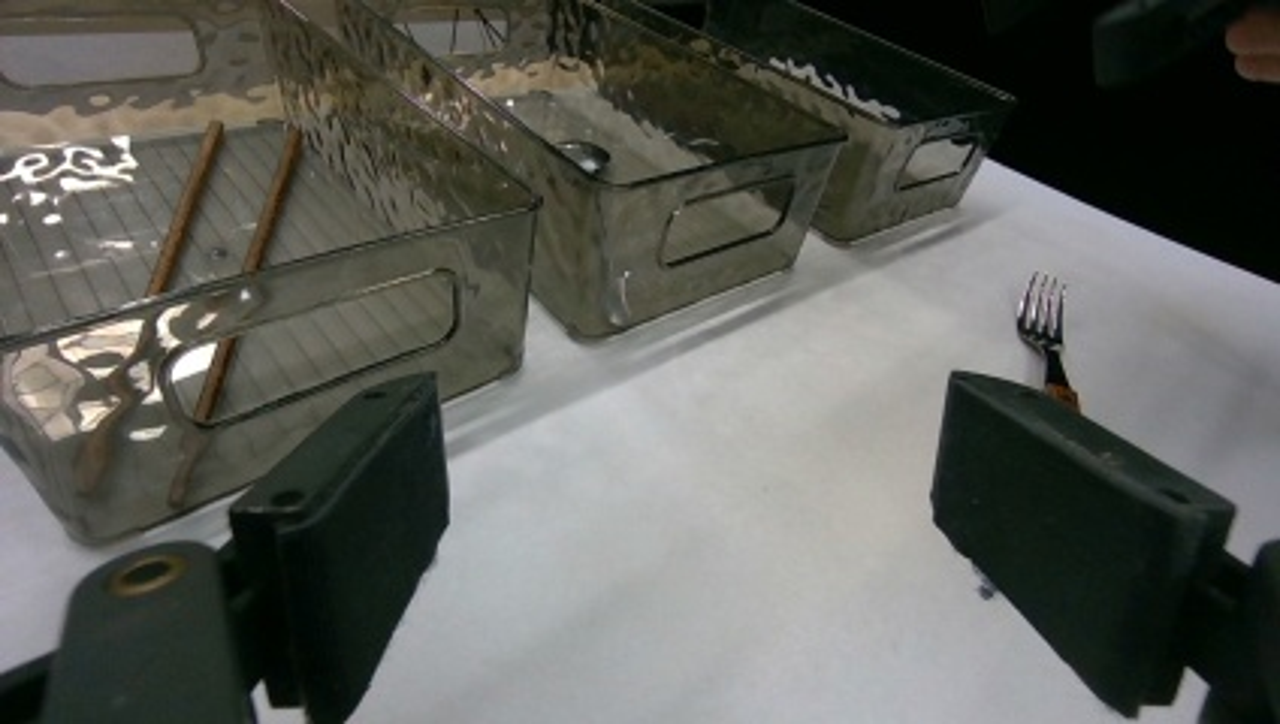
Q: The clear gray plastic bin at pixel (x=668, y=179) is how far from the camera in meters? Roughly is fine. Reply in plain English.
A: I'd say 0.25 metres.
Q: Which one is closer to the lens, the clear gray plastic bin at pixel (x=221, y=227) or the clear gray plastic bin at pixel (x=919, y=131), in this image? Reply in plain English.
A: the clear gray plastic bin at pixel (x=221, y=227)
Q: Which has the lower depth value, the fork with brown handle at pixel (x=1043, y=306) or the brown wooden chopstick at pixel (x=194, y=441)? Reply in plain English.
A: The brown wooden chopstick is closer to the camera.
